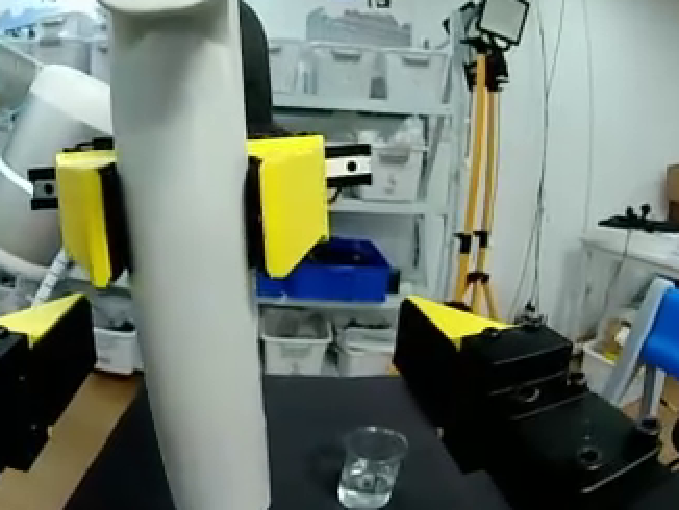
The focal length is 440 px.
Question: The surface at (355, 103) from the surface at (594, 5), distance? Give it in feet.
Answer: 7.1

Question: The surface at (346, 115) from the surface at (482, 26), distance? Give it in feet.
Answer: 2.8

Question: The surface at (9, 78) from the surface at (519, 236), distance? Give it in feet.
Answer: 8.6

Question: Guess how far the surface at (519, 236) is from the lens. Give it in feet.
Answer: 8.3

Question: Depth estimate for the surface at (9, 78), please. Give it in feet.
Answer: 1.4

Question: Estimate the extra distance from the camera to the surface at (594, 5) compared with the surface at (482, 26). Give it in feet.
Answer: 2.9

Question: Estimate how far from the lens the surface at (415, 159) is. Give it in feet.
Answer: 5.7

Question: is the camera less than 10 ft away from the surface at (346, 115)
Answer: yes

